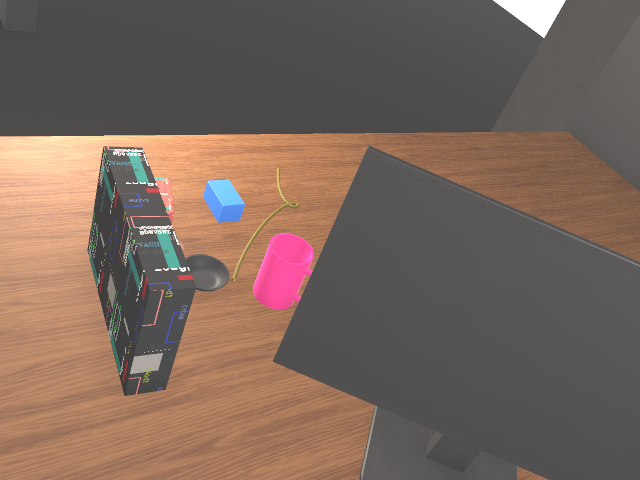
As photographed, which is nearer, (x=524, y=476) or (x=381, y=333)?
(x=381, y=333)

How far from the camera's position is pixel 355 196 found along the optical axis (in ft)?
2.237

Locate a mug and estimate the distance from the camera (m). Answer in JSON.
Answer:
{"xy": [282, 274], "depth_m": 0.985}

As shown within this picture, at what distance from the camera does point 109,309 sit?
0.880m

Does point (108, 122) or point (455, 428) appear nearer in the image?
point (455, 428)

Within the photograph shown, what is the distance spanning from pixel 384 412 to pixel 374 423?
28mm

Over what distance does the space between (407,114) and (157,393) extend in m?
2.954

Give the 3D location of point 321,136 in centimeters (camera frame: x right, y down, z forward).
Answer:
(0.3, -23.5, 149.5)

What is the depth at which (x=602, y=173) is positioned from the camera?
6.128 feet

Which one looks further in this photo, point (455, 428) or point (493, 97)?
point (493, 97)

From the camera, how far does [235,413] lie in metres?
0.862

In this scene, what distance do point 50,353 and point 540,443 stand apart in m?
0.627

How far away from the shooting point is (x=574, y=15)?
293.7 centimetres

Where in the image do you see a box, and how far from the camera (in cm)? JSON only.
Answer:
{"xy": [138, 271], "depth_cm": 74.9}

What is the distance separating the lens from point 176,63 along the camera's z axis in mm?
3155

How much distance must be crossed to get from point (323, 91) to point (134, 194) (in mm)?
2739

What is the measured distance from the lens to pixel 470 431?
2.741ft

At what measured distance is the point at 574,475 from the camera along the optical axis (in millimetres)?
836

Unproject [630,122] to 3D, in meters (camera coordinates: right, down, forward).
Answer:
(0.877, -0.332, 1.859)
